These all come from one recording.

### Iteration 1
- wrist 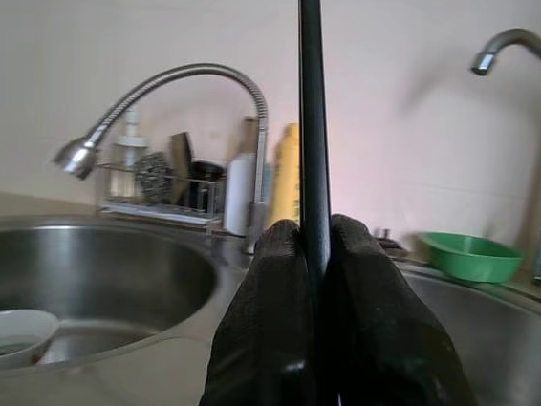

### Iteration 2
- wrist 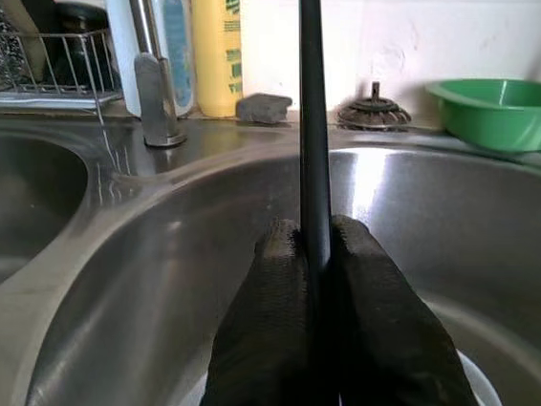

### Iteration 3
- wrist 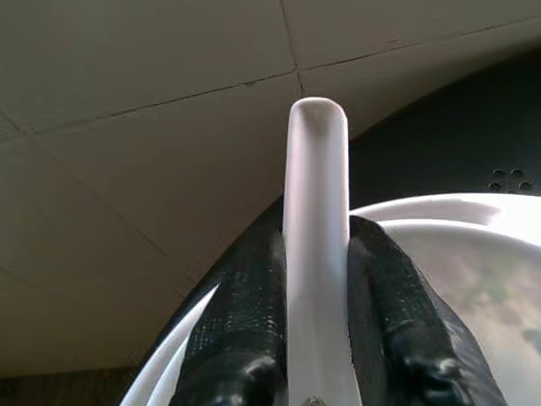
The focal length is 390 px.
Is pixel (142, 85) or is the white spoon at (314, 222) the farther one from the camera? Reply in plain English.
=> Measured from the camera, the farther of pixel (142, 85) and the white spoon at (314, 222) is pixel (142, 85).
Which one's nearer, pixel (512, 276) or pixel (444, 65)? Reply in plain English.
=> Of pixel (512, 276) and pixel (444, 65), the one in front from the camera's view is pixel (512, 276).
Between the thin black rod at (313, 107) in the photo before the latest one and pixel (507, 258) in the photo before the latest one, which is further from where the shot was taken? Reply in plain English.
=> As for pixel (507, 258) in the photo before the latest one and the thin black rod at (313, 107) in the photo before the latest one, the farther away is pixel (507, 258) in the photo before the latest one.
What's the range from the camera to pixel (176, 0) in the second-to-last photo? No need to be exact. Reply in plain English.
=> Pixel (176, 0) in the second-to-last photo appears at a camera distance of 345 mm.
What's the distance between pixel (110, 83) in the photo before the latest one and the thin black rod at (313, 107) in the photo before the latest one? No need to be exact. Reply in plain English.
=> Going straight from pixel (110, 83) in the photo before the latest one to the thin black rod at (313, 107) in the photo before the latest one covers 354 mm.
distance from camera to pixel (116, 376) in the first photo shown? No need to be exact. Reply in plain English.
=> The camera's distance to pixel (116, 376) in the first photo shown comes out to 266 mm.
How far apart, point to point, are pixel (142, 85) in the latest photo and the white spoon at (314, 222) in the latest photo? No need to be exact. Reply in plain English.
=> In the real scene, pixel (142, 85) in the latest photo and the white spoon at (314, 222) in the latest photo are separated by 167 mm, point to point.
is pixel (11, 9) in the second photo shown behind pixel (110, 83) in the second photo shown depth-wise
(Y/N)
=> N
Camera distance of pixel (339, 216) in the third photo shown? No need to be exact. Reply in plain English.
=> Pixel (339, 216) in the third photo shown appears at a camera distance of 98 mm.
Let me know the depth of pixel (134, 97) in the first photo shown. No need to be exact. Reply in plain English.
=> The range from the camera to pixel (134, 97) in the first photo shown is 455 mm.
